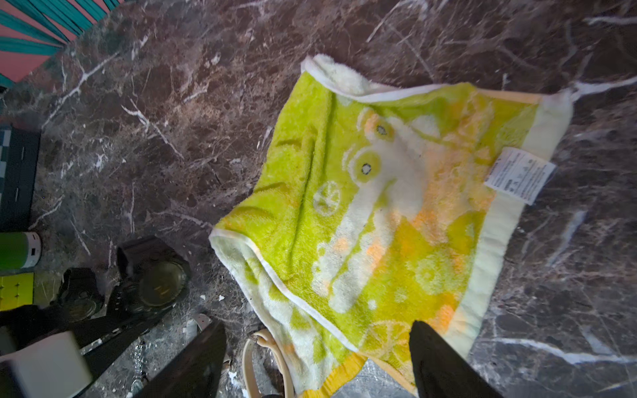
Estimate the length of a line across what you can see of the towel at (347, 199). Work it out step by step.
Physical span ≈ 21.9 cm
Edges: (264, 162), (501, 268)
Apparent span = sqrt((501 - 264)^2 + (268 - 162)^2) = 260 px
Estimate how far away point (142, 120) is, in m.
0.333
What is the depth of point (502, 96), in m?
0.174
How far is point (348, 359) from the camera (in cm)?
19.6
